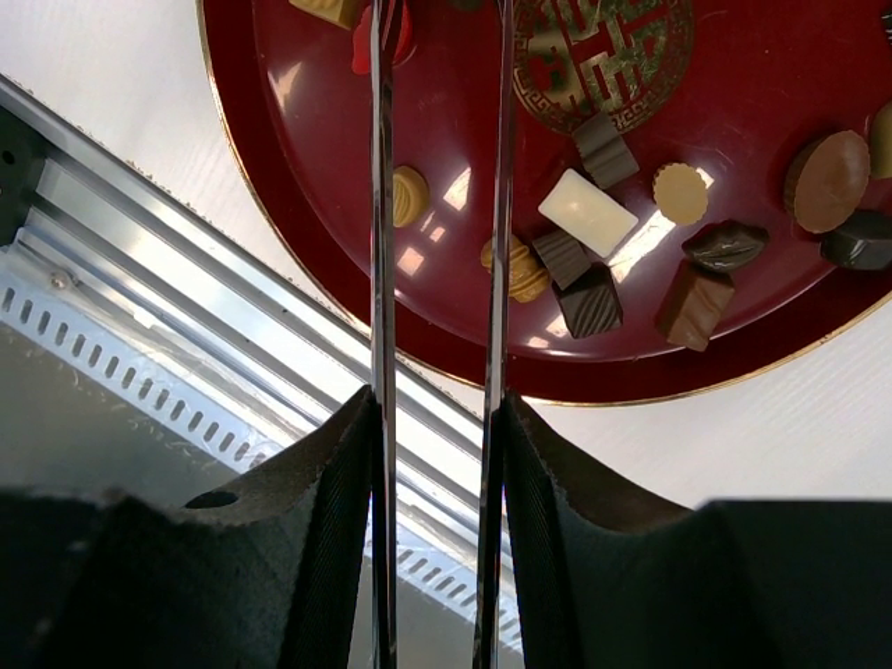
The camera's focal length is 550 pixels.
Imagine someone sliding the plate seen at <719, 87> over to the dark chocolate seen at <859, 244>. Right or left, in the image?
right
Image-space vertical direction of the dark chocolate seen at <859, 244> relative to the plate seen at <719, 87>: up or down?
down
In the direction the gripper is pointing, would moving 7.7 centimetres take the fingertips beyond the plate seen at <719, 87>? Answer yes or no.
no
